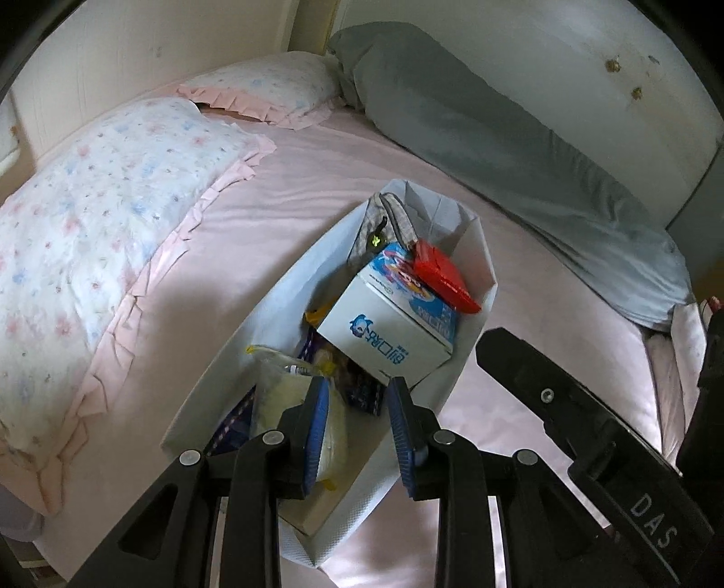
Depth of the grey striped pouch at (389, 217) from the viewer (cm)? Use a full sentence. In camera coordinates, the grey striped pouch at (389, 217) has a depth of 25.2 centimeters.
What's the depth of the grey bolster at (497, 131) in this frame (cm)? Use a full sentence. The camera sees the grey bolster at (497, 131) at a depth of 46.4 centimeters.
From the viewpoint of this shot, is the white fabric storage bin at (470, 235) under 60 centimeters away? yes
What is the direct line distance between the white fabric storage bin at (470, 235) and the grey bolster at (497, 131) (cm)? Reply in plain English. Straight-line distance, the white fabric storage bin at (470, 235) to the grey bolster at (497, 131): 42.3 centimeters.
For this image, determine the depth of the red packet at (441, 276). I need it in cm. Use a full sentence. The camera depth at the red packet at (441, 276) is 20.9 centimeters.
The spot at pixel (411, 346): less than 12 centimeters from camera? no
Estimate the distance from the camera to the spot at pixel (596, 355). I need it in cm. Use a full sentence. Measured from the camera, the spot at pixel (596, 355) is 37.7 centimeters away.
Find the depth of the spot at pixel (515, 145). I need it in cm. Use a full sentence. Measured from the camera, the spot at pixel (515, 145) is 46.3 centimeters away.
